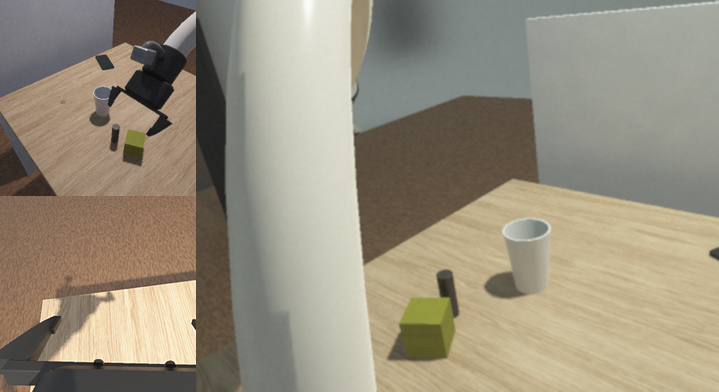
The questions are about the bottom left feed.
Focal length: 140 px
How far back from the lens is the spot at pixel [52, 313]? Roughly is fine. 0.5 meters
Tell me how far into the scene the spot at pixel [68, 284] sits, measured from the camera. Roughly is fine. 1.6 meters
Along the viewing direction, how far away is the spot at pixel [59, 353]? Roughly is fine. 0.4 meters
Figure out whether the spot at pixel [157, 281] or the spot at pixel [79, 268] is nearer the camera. The spot at pixel [157, 281]
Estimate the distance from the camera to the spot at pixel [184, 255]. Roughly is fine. 1.4 meters
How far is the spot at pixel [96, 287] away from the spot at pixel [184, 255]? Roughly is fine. 1.0 meters
